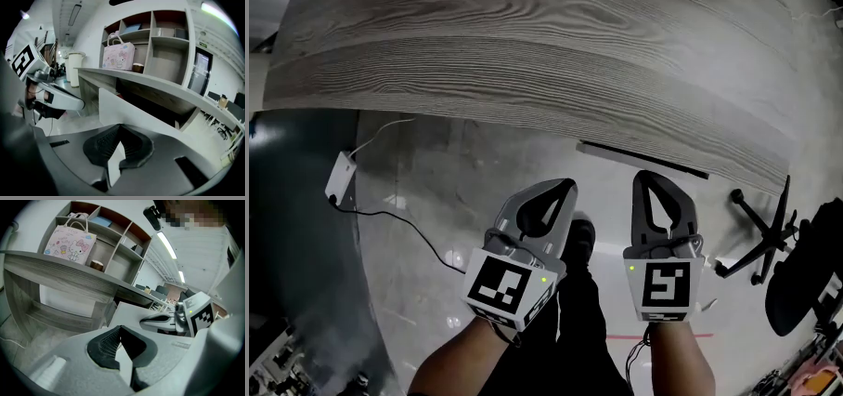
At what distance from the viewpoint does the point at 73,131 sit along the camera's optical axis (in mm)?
548

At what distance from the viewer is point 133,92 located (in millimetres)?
171

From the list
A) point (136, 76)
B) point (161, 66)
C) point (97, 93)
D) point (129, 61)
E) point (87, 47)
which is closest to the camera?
point (136, 76)

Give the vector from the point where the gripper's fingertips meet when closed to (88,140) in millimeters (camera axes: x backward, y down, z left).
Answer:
(62, -9, 26)

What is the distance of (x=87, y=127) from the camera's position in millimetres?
662

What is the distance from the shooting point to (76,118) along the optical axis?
742 millimetres

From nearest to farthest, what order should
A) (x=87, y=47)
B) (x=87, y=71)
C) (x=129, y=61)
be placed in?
1. (x=87, y=71)
2. (x=129, y=61)
3. (x=87, y=47)

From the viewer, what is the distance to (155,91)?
0.114 meters

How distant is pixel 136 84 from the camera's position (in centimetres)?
14.0

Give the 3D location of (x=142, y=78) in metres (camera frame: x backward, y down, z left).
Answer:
(-0.079, -0.027, -0.031)

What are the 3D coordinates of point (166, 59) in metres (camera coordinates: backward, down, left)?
(-0.330, -0.281, -0.345)

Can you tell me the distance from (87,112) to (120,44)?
1006mm

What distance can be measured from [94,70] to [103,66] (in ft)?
1.862

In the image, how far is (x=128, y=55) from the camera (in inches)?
16.70

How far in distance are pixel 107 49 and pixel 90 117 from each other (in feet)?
3.170

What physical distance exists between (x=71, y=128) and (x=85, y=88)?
586 millimetres

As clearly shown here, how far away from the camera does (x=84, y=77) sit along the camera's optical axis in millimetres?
398

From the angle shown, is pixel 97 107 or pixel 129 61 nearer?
pixel 129 61

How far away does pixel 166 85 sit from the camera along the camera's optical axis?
61 millimetres

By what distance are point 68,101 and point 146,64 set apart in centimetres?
43.1

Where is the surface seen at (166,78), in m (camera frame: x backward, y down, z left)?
(-0.370, -0.145, -0.346)

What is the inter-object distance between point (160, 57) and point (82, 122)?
46.51 inches

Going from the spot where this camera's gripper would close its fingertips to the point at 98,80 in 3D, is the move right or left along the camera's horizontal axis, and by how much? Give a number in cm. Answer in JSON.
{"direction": "left", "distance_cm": 10.1}

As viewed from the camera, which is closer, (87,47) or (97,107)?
(97,107)

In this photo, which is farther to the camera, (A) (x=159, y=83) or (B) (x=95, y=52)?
(B) (x=95, y=52)

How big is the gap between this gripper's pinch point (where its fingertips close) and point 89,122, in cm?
86.0

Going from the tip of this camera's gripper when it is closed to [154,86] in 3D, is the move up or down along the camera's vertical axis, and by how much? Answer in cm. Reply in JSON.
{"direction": "up", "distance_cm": 6.6}
